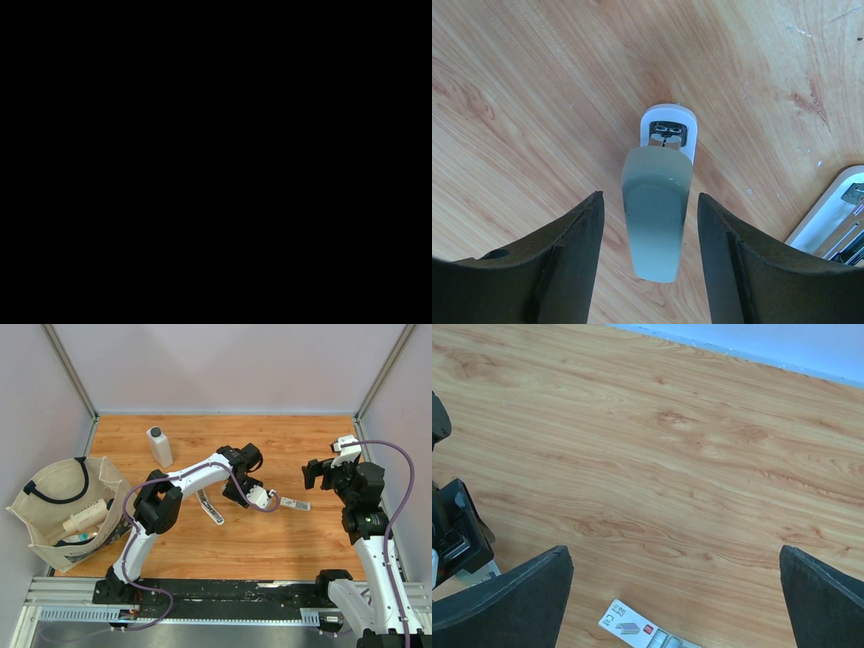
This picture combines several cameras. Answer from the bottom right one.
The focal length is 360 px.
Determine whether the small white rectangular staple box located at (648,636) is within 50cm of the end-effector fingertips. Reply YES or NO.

YES

